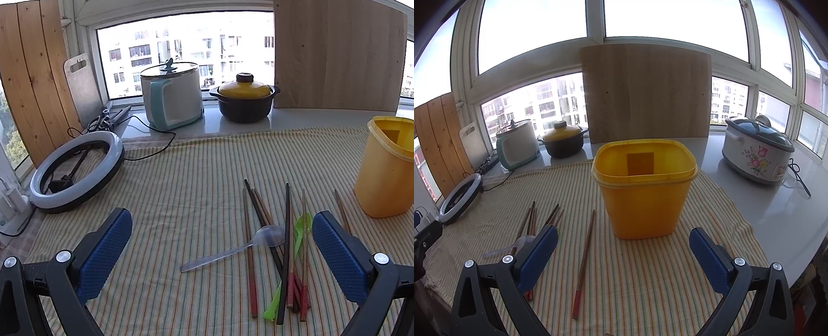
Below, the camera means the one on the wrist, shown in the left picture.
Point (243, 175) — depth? 39.9 cm
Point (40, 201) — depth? 31.5 cm
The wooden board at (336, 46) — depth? 50.3 cm
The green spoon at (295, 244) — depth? 26.9 cm
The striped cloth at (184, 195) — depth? 37.0 cm
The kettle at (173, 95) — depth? 49.7 cm
